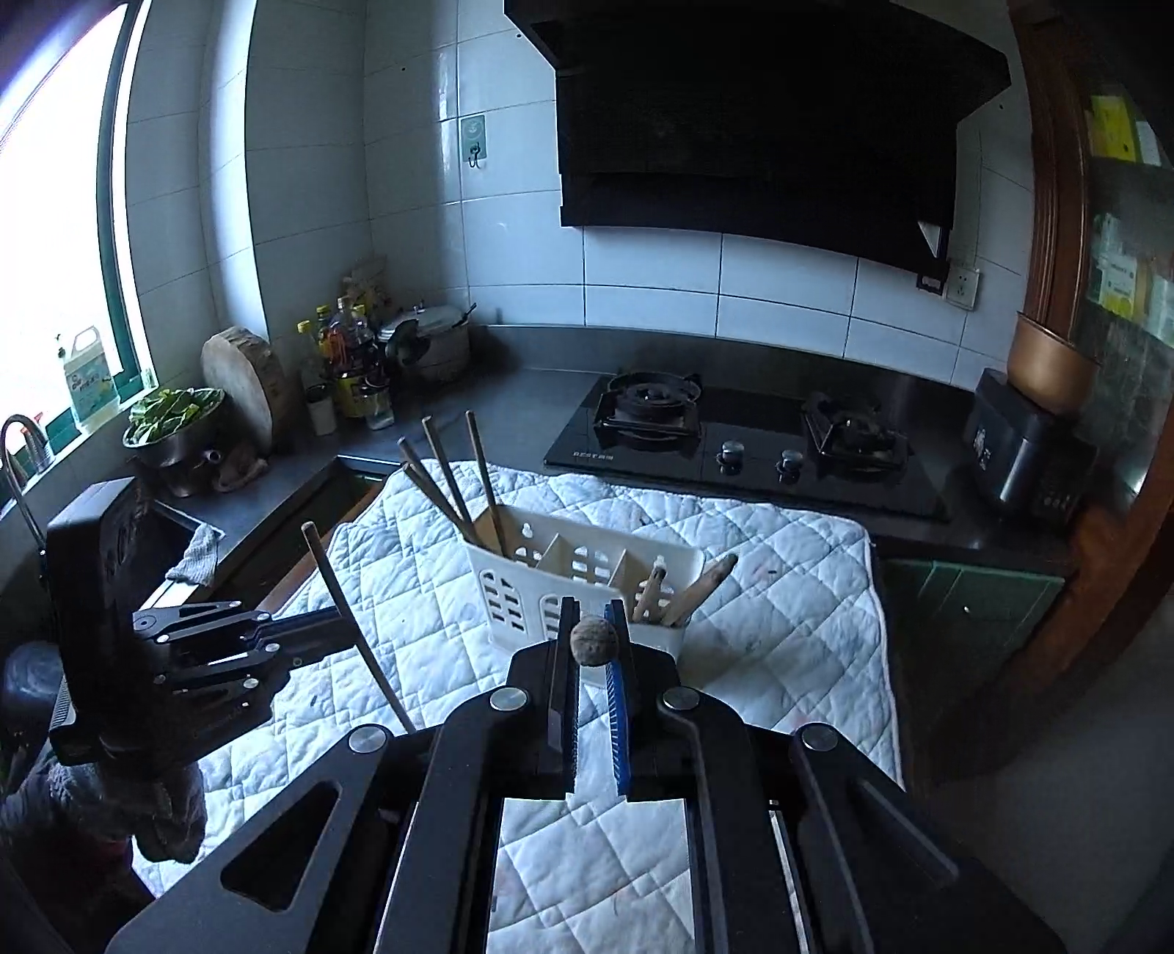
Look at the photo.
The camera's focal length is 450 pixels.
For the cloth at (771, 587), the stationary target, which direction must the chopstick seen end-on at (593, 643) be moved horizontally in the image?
right

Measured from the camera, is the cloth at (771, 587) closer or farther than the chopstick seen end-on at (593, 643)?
farther

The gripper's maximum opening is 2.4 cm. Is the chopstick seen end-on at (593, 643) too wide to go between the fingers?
no

